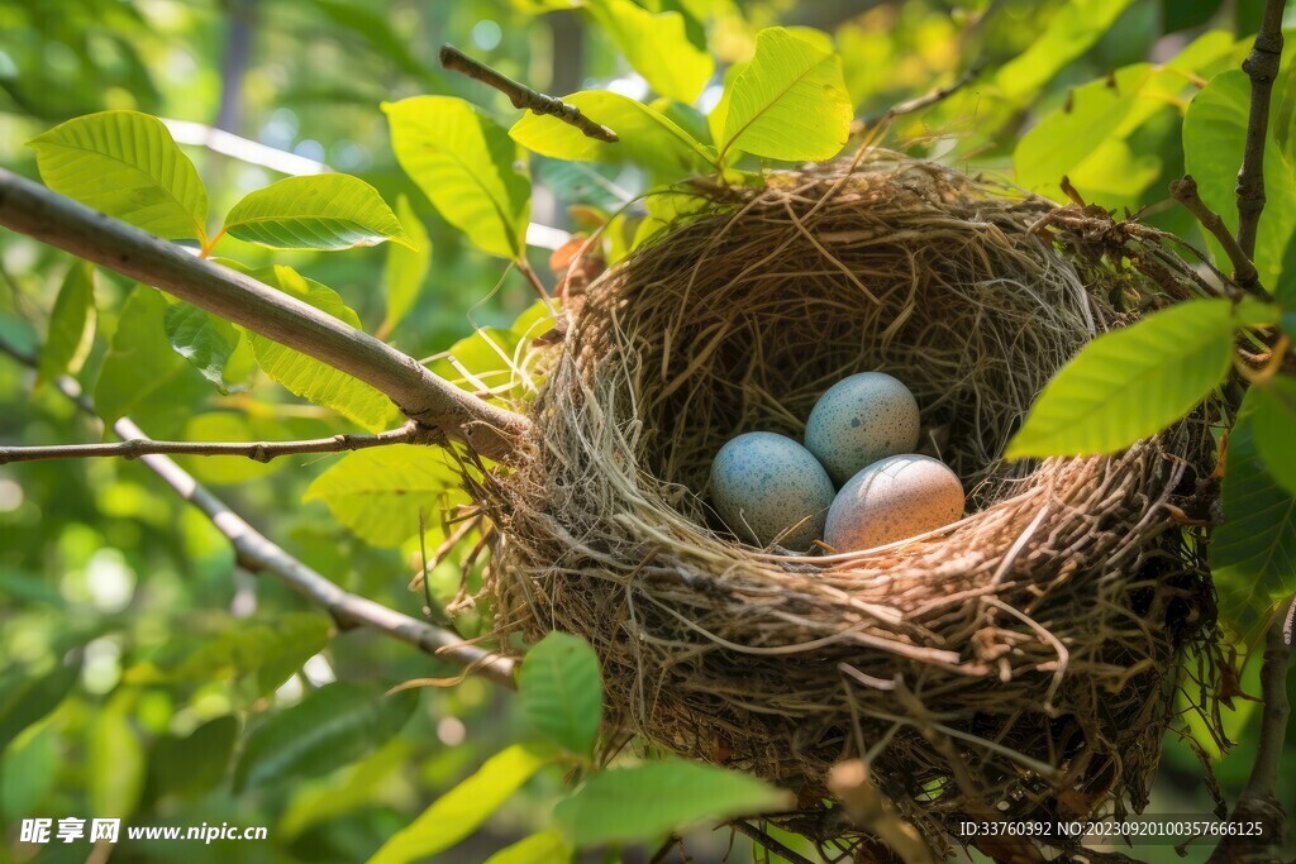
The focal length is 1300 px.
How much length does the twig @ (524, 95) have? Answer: roughly 0.036m
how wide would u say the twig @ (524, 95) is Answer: roughly 0.004m
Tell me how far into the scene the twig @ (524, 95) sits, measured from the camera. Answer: roughly 0.238m
